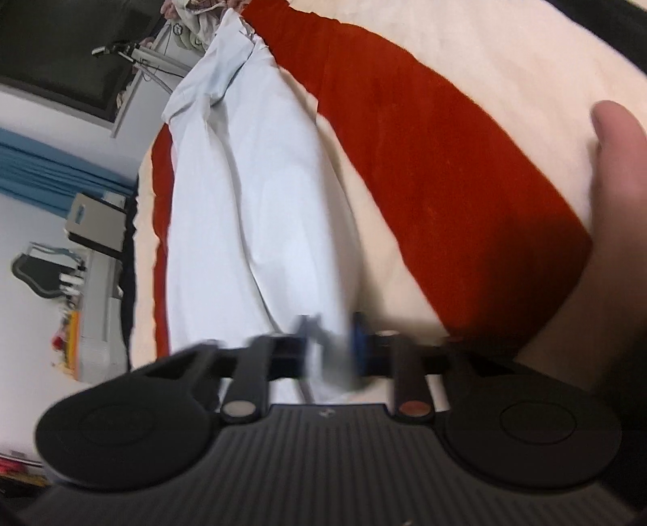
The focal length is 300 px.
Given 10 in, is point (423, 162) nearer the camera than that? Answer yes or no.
yes
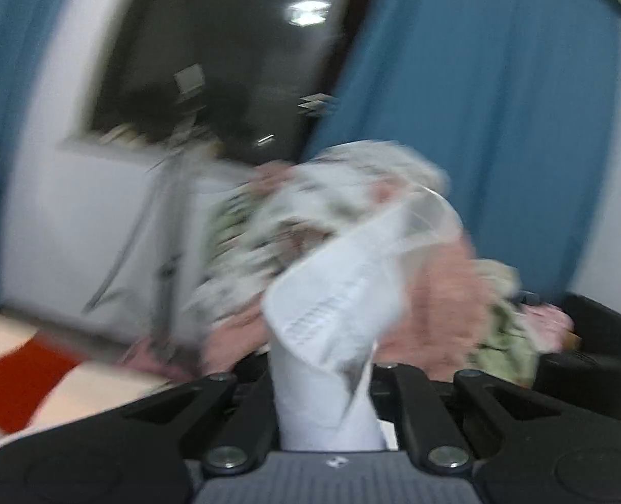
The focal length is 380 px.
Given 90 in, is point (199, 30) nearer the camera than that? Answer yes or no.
yes
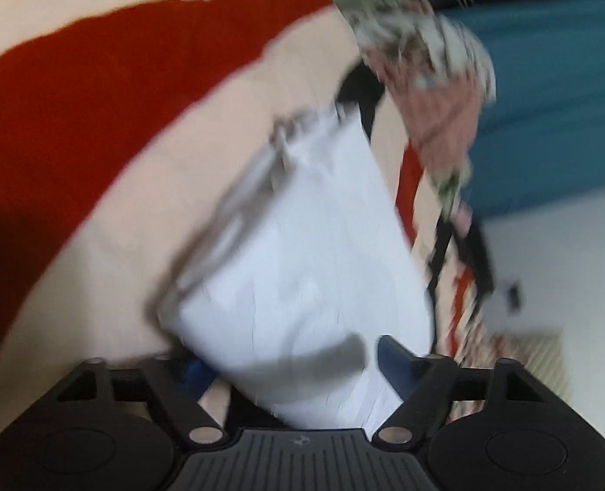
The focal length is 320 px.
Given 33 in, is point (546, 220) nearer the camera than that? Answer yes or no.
no
